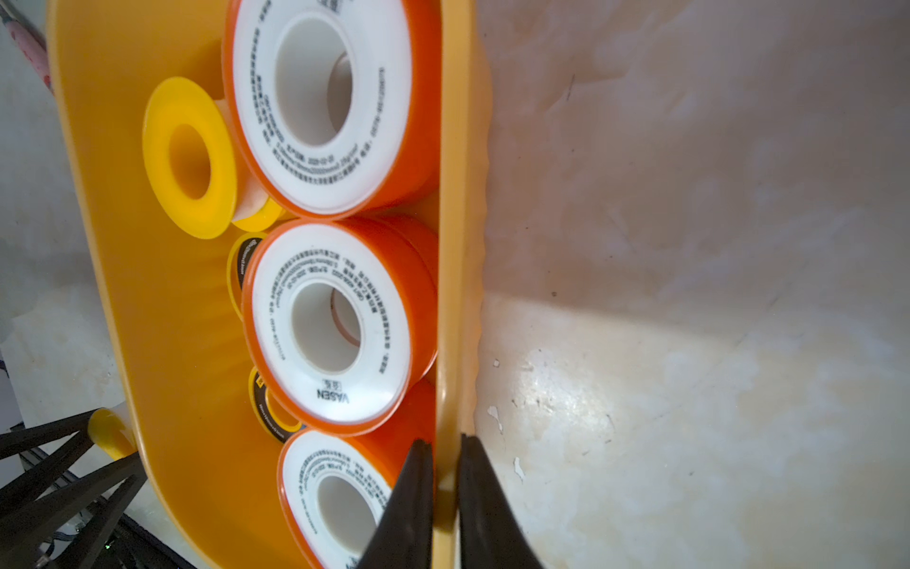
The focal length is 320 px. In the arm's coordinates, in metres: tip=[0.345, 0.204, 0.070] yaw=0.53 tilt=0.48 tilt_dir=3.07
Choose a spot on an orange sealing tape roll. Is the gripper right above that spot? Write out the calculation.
Orange sealing tape roll: at (339, 289)
Spot straight below the gripper: (496, 373)
Offset right in the picture ≈ -0.042 m
Offset up in the picture ≈ 0.043 m
Picture right, in the arm's axes = (cos(yaw), sin(yaw)) = (cos(0.53), sin(0.53)) = (0.863, 0.506)
Picture up, in the arm's axes = (-sin(yaw), cos(yaw)) = (-0.506, 0.863)
Move = offset right * picture right + offset up * picture up = -0.042 * (0.863, 0.506) + 0.043 * (-0.506, 0.863) = (-0.058, 0.016) m
New position = tip + move = (0.345, 0.204) + (-0.058, 0.016) = (0.287, 0.220) m
Length of the move = sqrt((-0.058)^2 + 0.016^2) = 0.060 m
Lined up (within 0.02 m)? 0.060 >= 0.02, so no
